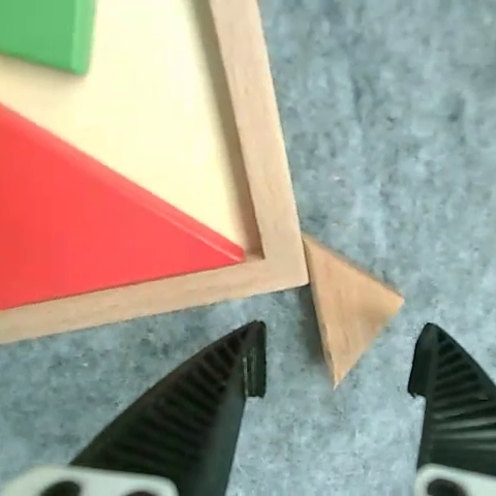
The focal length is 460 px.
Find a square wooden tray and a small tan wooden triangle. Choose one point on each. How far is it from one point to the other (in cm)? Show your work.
Square wooden tray: pixel (262, 197), depth ≈ 11.5 cm
Small tan wooden triangle: pixel (352, 300), depth ≈ 12.8 cm
Difference across the image ≈ 3.6 cm
Depth difference = 12.8 - 11.5 = 1.3 cm
Straight-line distance = √(difference across the image² + depth difference²) = √(3.6² + 1.3²) = 3.8 cm
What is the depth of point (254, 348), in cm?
11.2
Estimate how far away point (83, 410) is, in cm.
14.0
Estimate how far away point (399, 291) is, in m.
0.136
